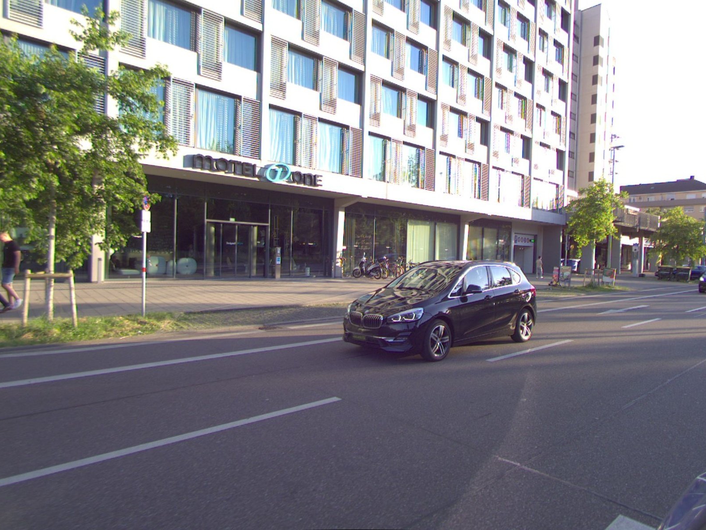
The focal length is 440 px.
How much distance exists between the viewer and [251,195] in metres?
20.8

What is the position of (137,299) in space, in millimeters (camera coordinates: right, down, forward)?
(-6121, 943, 12560)

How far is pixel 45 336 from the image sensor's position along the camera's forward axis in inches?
316

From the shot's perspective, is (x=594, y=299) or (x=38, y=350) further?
(x=594, y=299)

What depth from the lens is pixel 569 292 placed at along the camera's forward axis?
71.8 feet

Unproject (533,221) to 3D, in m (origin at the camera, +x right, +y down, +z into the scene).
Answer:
(15.77, -3.60, 37.95)

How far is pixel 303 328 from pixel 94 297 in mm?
6691

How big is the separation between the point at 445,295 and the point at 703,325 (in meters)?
7.98

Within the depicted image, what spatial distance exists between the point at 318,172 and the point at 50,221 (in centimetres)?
1291

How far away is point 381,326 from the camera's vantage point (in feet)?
22.7

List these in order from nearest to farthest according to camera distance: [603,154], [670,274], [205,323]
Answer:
[205,323], [670,274], [603,154]

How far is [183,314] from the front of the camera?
35.7 feet

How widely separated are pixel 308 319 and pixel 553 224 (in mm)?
33263

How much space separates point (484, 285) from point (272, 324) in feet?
17.6

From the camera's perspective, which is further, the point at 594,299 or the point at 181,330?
the point at 594,299

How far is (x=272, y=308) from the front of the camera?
41.2ft

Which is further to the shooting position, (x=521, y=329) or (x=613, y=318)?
(x=613, y=318)

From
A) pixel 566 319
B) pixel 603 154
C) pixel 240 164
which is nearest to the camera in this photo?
pixel 566 319

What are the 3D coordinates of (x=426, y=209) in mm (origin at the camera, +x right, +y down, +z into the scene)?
(4824, -3537, 28871)

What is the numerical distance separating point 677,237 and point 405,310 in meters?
42.6

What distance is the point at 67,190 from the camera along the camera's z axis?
28.0ft

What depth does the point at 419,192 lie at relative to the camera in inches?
983

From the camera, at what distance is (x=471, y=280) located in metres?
8.88
